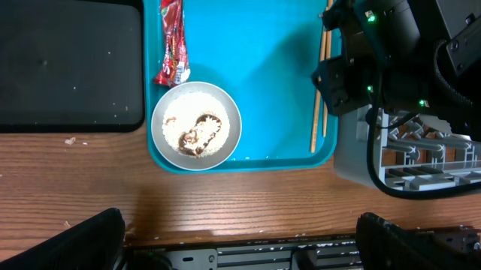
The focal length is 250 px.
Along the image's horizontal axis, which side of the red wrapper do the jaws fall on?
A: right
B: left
A
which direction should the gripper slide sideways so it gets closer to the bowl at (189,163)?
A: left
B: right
A
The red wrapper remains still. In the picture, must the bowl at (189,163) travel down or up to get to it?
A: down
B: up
B
